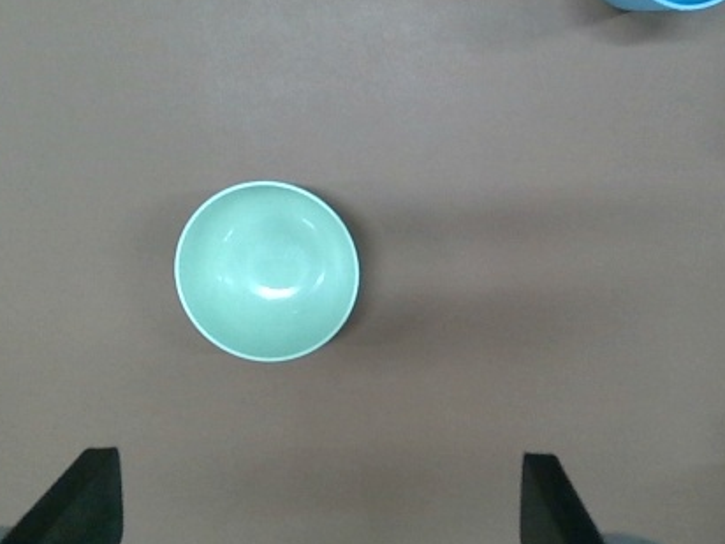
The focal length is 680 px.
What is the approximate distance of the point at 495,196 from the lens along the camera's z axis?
53.1 centimetres

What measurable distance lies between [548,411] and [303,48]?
354mm

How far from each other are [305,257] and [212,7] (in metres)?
0.205

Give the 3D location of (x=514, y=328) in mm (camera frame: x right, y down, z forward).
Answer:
(124, 45, 557)

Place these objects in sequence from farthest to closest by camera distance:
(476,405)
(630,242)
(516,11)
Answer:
1. (476,405)
2. (630,242)
3. (516,11)

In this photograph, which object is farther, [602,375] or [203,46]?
[602,375]

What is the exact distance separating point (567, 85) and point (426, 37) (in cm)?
11.4

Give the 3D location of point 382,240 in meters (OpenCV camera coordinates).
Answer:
(0.016, -0.026, 0.546)

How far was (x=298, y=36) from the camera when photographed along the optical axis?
1.666ft

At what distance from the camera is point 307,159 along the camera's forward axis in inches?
20.95

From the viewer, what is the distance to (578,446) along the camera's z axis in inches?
22.81

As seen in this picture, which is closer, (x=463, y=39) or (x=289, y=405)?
(x=463, y=39)

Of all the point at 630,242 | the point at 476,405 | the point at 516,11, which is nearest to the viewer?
the point at 516,11

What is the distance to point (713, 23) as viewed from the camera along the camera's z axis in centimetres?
49.3

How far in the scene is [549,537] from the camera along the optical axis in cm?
12.6

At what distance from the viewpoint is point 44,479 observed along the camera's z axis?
60.7 centimetres

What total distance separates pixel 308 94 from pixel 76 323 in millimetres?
270

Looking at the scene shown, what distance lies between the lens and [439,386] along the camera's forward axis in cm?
57.2

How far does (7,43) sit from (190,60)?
0.472 ft

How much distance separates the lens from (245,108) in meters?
0.523

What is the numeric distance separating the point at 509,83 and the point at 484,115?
1.19 inches

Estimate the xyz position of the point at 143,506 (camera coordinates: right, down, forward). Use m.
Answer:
(-0.190, 0.203, 0.610)

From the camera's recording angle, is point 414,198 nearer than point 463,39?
No
